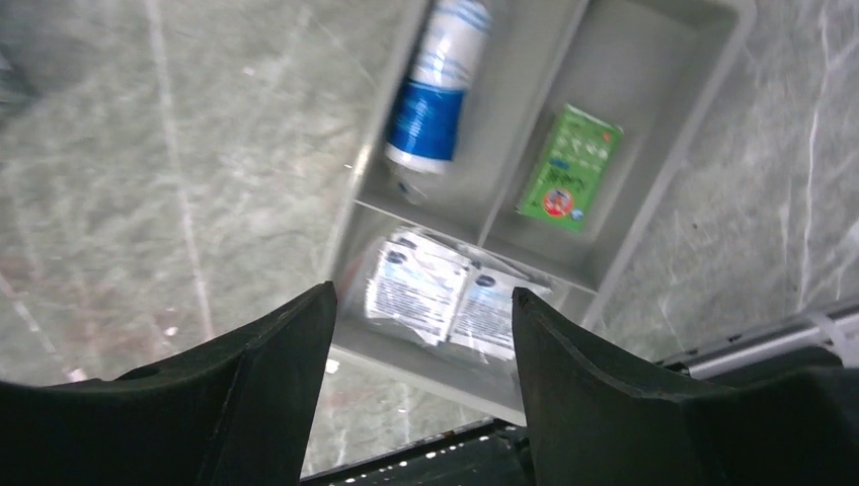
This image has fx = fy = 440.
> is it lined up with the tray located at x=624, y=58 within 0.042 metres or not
Nope
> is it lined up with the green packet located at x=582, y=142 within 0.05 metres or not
Nope
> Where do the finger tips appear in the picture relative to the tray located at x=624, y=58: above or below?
Below
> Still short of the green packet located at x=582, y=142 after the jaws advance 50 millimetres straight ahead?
Yep
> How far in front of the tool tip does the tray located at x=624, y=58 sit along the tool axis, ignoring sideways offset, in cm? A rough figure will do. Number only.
14
